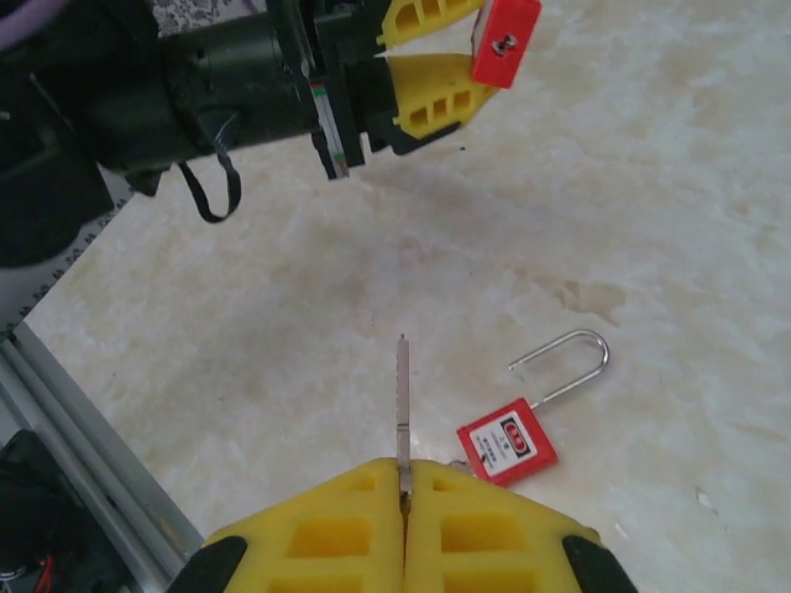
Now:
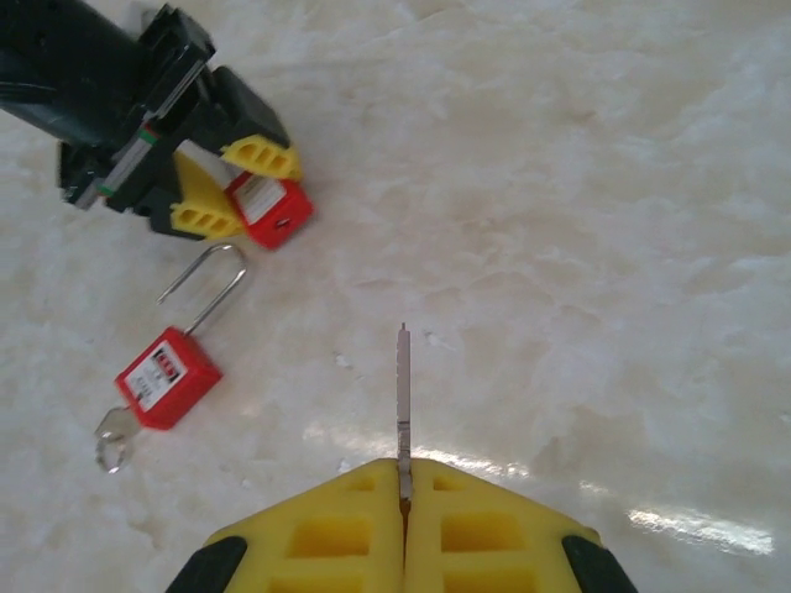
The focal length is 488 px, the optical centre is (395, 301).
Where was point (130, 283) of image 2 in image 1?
[464, 330]
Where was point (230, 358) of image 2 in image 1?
[568, 446]
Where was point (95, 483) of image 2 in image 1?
hidden
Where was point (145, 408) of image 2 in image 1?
[490, 472]
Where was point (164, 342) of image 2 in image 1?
[514, 412]
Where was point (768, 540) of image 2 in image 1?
out of view
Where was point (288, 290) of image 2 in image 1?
[645, 400]
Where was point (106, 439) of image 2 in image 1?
hidden
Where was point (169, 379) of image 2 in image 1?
[518, 453]
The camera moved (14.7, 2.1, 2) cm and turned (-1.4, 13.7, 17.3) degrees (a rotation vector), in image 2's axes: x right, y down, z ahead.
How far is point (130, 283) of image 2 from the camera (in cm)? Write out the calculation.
In image 1: (464, 330)
Lens distortion: small
With the camera's turn undone = (464, 330) rotated by (1.4, -13.7, -17.3) degrees = (352, 314)
Disparity in x = 352 - 130 = 222 px
Pixels from centre = 352 - 395 = -43 px
Depth = (focal length × move right - pixels from centre × move ahead) / disparity = (488 × 14.7 - (-43) × 2) / 222 = (7173.6 - (-86)) / 222 = 7259.6 / 222 = 32.7 cm
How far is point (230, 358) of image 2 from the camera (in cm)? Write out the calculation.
In image 1: (568, 446)
Lens distortion: small
With the camera's turn undone = (568, 446) rotated by (1.4, -13.7, -17.3) degrees = (476, 388)
Disparity in x = 476 - 230 = 246 px
Pixels from centre = 476 - 395 = 81 px
Depth = (focal length × move right - pixels from centre × move ahead) / disparity = (488 × 14.7 - 81 × 2) / 246 = (7173.6 - 162) / 246 = 7011.6 / 246 = 28.5 cm
